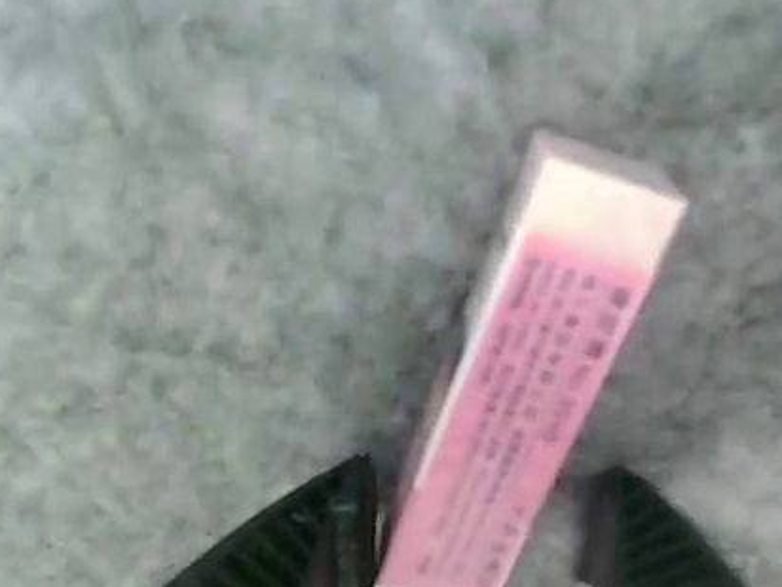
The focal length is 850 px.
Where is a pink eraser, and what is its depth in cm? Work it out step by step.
Pixel: (538, 363)
Opposite edges: (458, 356), (588, 408)
Size in pixels = √((588 − 458)² + (408 − 356)²) = 140 px
Physical size ≈ 1.7 cm
Distance = focal length × physical size / size in pixels = 850 × 1.7 / 140 = 10.3 cm
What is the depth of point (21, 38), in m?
0.099
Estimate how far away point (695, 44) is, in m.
0.095
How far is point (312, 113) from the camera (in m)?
0.101
